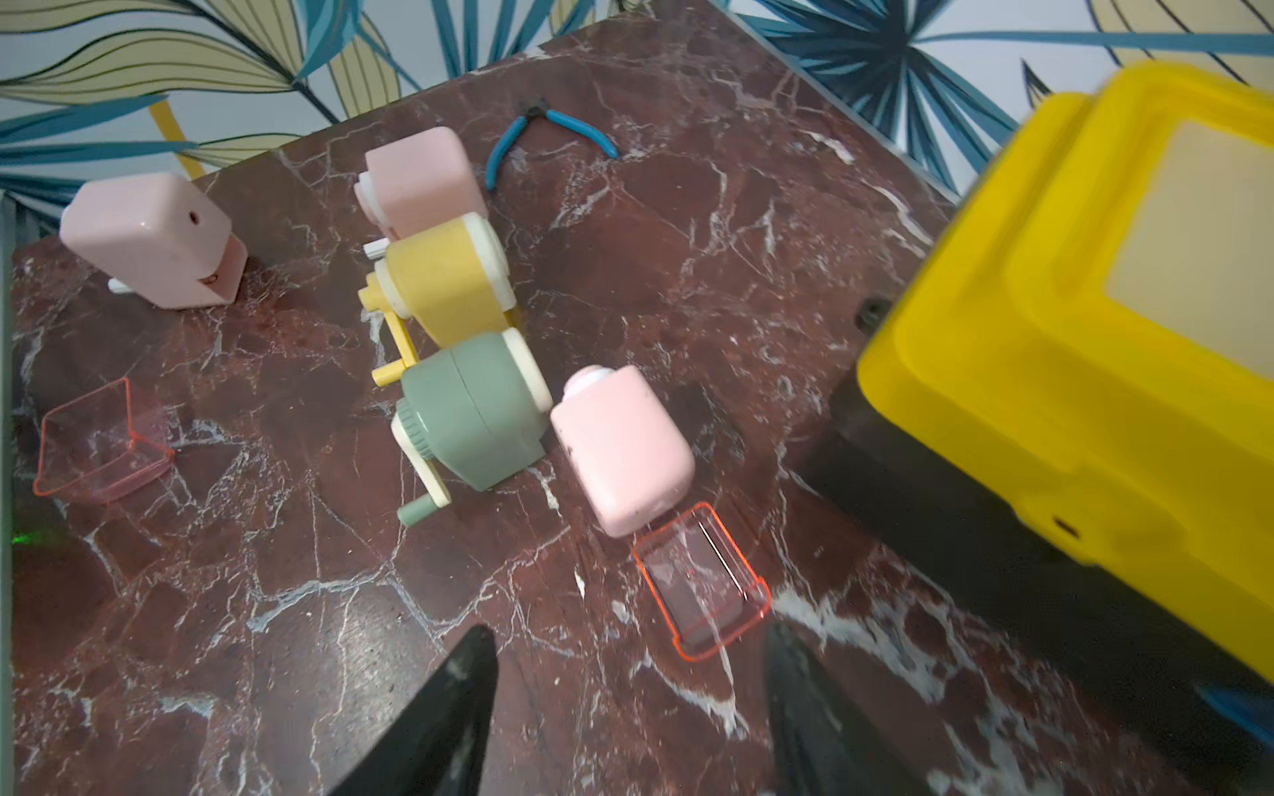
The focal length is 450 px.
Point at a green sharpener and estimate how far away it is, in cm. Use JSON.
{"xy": [470, 414], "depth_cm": 22.6}
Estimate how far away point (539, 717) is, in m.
0.239
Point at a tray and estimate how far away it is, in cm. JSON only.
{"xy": [703, 579], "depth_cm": 26.5}
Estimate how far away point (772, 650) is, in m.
0.093
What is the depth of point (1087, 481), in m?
0.132
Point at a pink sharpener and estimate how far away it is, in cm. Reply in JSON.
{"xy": [620, 448], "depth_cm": 21.6}
